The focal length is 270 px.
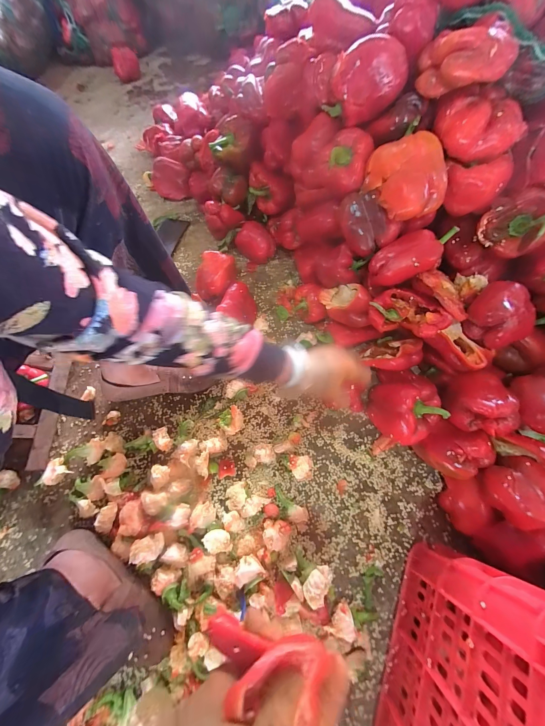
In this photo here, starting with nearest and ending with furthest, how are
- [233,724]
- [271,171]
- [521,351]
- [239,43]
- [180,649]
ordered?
[233,724] < [180,649] < [521,351] < [271,171] < [239,43]

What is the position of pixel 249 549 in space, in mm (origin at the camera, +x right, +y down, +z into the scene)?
(-39, 319, 465)

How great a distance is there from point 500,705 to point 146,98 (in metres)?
1.615

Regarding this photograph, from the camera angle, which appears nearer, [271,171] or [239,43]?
[271,171]

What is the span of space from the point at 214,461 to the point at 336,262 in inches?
17.72

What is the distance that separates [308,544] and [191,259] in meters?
0.689

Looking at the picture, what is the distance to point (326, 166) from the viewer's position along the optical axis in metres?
0.479

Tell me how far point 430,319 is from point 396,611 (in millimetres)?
463

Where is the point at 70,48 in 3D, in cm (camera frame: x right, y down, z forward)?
(-76.7, -119.7, 103.6)

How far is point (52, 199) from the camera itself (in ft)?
0.766

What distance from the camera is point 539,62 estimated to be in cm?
41.2

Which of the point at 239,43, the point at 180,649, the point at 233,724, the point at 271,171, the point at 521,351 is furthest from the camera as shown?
the point at 239,43

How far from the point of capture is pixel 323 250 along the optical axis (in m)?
0.572

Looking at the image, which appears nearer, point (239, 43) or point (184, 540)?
point (184, 540)

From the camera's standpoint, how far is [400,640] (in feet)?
1.332

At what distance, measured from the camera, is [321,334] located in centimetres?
58.1

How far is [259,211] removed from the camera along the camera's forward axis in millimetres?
689

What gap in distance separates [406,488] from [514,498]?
0.150m

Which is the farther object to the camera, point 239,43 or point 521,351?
point 239,43

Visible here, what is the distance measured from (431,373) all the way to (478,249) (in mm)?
235

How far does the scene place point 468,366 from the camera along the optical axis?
0.461 m

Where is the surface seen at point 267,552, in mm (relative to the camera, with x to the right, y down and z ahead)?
(-9, 314, 451)

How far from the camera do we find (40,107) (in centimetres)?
20.5
